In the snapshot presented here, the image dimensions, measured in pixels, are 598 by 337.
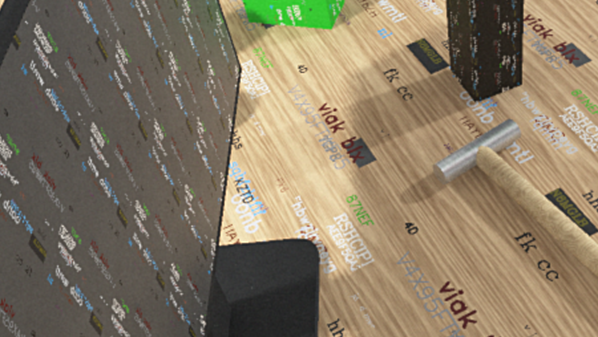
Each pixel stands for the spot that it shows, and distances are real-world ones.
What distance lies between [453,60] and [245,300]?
40.2 centimetres

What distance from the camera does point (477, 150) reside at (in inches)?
34.34

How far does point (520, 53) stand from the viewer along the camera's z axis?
917 mm

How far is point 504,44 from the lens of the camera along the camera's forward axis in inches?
35.34

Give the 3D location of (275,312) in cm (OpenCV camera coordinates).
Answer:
(-2.3, 14.7, 80.6)

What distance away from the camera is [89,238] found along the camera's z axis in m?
0.49

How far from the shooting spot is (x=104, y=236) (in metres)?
0.51

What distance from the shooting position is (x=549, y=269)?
78.2 centimetres

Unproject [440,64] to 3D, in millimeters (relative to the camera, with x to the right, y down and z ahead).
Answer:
(188, -138, 1012)

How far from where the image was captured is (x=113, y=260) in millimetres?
521

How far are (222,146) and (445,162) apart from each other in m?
0.25

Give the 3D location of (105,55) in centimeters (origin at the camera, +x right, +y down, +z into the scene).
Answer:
(-13.0, -7.7, 53.9)

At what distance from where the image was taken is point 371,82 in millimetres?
1014

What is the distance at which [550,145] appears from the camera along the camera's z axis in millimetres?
887
